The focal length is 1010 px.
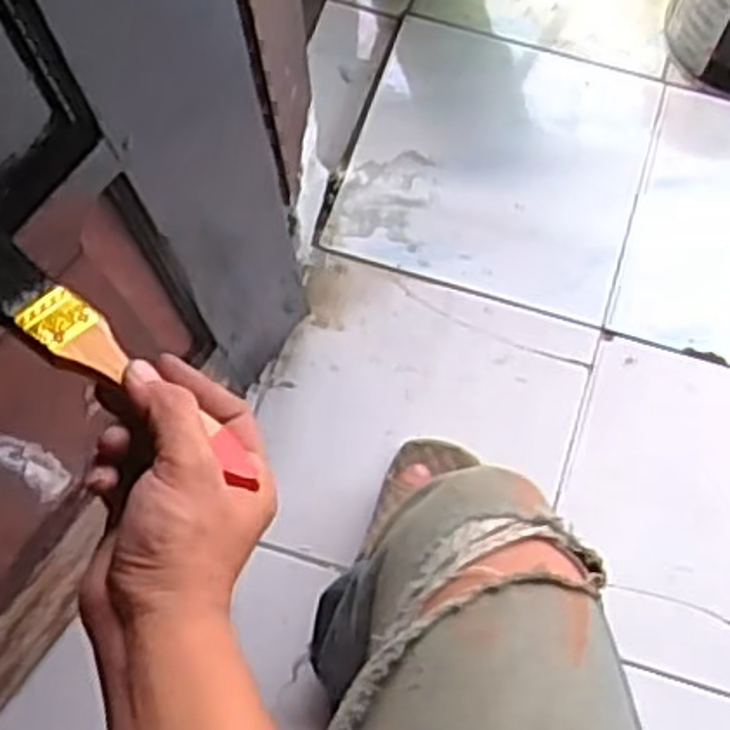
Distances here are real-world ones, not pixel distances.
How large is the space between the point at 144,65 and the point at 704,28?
0.80 metres

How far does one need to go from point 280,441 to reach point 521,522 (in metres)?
0.54

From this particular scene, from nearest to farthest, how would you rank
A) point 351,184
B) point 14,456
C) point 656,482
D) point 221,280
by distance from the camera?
point 14,456
point 221,280
point 656,482
point 351,184

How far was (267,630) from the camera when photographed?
92.7 centimetres

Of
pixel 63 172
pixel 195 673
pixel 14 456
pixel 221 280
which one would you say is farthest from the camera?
pixel 221 280

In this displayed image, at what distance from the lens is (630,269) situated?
1.03 m

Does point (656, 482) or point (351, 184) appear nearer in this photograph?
point (656, 482)

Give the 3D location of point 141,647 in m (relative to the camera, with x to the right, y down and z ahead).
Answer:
(-0.082, 0.104, 0.380)

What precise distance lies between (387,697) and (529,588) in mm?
77

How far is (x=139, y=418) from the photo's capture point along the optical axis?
42.3cm

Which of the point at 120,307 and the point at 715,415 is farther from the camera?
the point at 715,415

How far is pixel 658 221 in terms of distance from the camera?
1051 mm

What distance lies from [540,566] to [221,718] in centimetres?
16.0

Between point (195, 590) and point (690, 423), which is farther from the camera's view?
point (690, 423)

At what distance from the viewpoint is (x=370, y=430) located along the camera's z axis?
0.97 m

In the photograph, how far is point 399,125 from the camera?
1.10 meters

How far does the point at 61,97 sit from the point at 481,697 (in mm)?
323

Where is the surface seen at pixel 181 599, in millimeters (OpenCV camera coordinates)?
(-68, 87, 386)

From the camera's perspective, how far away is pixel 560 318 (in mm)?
1010

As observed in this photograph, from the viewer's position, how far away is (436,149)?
1.09 meters

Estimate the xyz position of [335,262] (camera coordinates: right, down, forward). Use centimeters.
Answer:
(-3.0, -10.5, 104.2)

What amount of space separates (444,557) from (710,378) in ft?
1.99

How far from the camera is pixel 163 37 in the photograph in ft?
1.63
